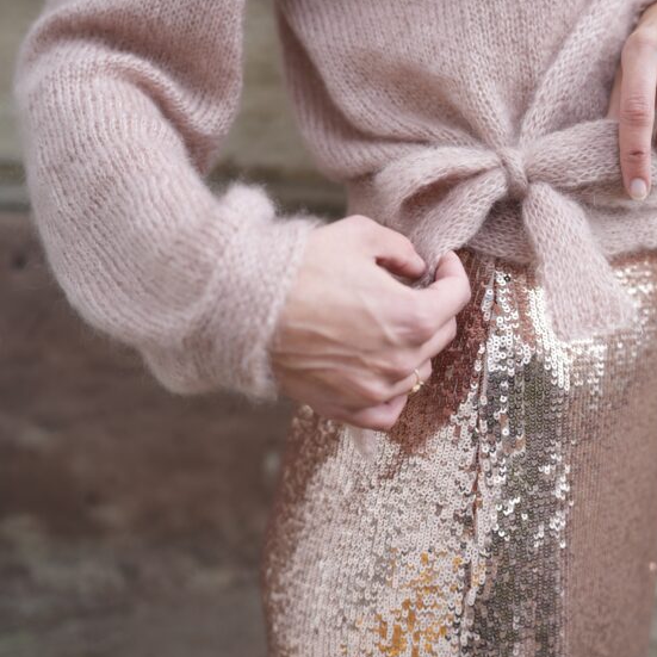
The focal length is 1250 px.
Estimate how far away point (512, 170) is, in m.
0.714
